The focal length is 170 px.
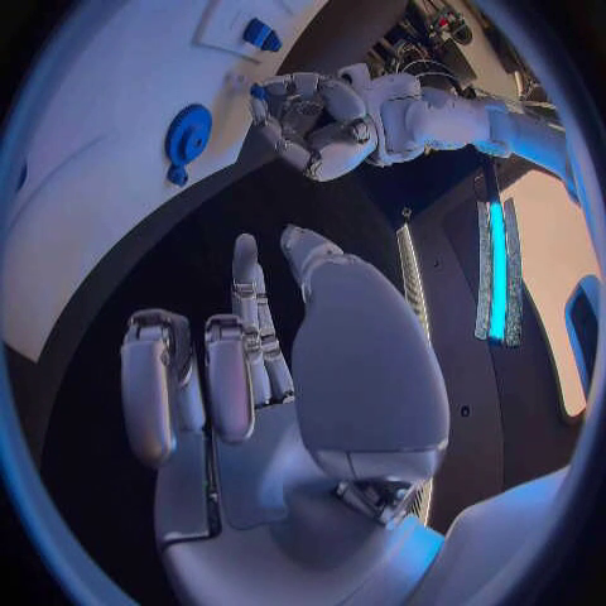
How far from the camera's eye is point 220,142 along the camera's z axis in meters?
0.192

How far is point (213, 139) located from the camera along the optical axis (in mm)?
175

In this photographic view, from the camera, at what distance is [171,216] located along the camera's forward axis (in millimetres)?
212

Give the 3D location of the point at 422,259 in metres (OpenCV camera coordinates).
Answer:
(1.674, -0.460, 1.943)

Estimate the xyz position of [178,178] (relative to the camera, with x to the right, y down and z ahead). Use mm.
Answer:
(-138, -113, 146)

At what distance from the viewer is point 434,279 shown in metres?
1.697

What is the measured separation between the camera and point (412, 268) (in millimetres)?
2059

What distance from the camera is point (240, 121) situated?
196mm

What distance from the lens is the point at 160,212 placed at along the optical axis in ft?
0.602

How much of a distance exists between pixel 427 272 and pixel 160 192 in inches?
97.67

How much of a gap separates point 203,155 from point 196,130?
2.78 inches

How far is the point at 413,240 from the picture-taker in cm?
216.6

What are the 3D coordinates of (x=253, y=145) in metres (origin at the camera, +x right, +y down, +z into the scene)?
(-0.100, -0.270, 0.303)

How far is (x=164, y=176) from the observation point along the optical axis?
0.137 metres

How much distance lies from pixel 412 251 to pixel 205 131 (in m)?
2.695
